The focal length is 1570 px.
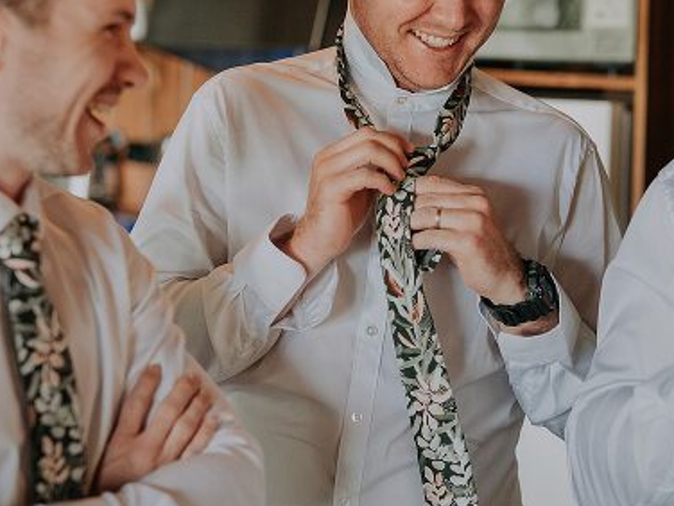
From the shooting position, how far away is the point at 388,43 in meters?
1.98

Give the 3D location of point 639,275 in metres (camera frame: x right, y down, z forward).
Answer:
(0.33, 0.02, 1.71)

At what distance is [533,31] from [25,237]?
247 cm

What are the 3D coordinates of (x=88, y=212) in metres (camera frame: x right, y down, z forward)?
(-0.26, -0.04, 1.66)

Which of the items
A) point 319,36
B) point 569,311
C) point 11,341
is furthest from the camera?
point 319,36

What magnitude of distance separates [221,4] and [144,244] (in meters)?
2.96

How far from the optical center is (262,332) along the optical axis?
194 cm

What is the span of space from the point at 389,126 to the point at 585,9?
164cm

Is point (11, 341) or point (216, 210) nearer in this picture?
point (11, 341)

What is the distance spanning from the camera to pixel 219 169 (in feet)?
6.93

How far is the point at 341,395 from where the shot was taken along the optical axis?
2017mm

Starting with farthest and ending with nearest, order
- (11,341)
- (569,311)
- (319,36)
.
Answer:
(319,36), (569,311), (11,341)

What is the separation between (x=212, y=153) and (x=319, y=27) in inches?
98.5

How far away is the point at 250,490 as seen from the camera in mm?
1568

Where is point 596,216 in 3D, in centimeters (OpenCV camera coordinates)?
(35, -5, 212)

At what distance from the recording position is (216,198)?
2.12 m

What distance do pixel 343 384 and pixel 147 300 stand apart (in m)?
0.44

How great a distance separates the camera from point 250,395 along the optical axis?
2.05 metres

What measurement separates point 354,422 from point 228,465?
46cm

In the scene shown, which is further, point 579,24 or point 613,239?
point 579,24

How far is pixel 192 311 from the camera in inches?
78.6

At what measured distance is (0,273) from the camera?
1.48 meters

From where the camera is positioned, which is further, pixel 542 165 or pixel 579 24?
pixel 579 24
